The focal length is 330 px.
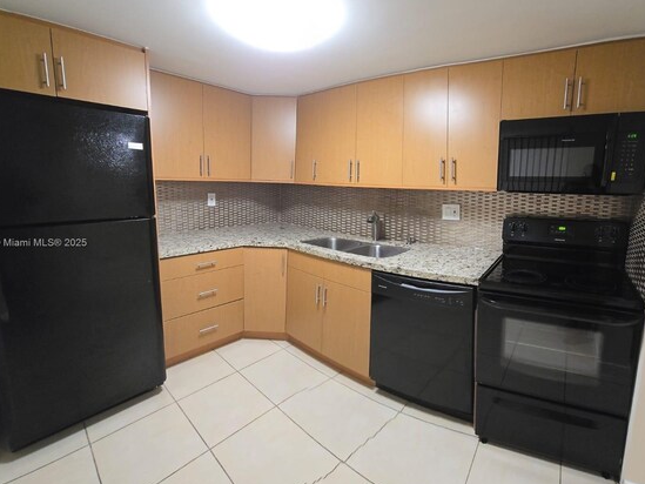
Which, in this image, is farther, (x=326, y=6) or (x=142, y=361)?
(x=142, y=361)

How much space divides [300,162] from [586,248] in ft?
6.68

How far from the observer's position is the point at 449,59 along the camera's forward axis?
6.35ft

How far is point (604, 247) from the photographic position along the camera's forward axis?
5.99 ft

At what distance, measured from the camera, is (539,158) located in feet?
5.72

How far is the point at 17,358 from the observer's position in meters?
1.46

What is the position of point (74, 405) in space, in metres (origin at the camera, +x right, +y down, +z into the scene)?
(-1.27, 0.84, 1.65)

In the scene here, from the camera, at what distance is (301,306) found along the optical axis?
2519mm

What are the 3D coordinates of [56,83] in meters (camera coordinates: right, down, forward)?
(-1.32, -0.78, 1.61)

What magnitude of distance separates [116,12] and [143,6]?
0.56 feet

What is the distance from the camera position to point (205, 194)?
292cm

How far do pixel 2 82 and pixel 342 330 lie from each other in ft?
7.25

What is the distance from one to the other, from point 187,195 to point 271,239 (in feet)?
2.73

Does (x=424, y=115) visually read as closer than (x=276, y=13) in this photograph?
No

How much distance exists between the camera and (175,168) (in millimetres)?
2381

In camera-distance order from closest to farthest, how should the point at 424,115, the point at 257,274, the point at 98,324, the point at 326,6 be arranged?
1. the point at 326,6
2. the point at 98,324
3. the point at 424,115
4. the point at 257,274

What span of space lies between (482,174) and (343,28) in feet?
3.61

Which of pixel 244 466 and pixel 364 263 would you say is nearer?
pixel 244 466

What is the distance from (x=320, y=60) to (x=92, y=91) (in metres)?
1.27

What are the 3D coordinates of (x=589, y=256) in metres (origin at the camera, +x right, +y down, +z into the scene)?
(1.47, 0.08, 1.88)

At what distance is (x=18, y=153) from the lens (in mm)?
1390

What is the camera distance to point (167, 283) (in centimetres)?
218

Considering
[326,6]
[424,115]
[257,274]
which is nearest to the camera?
[326,6]
